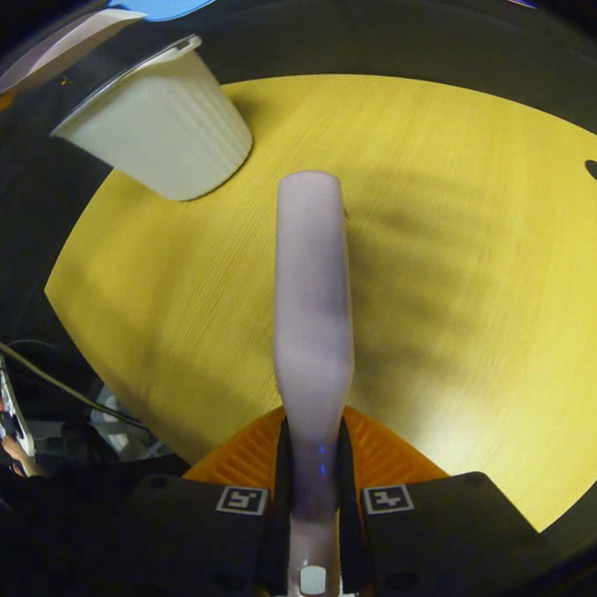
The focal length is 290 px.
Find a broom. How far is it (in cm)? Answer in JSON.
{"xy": [313, 311], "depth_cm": 9.9}
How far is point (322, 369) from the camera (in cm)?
9.6
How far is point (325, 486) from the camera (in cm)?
9.2
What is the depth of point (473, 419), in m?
0.146
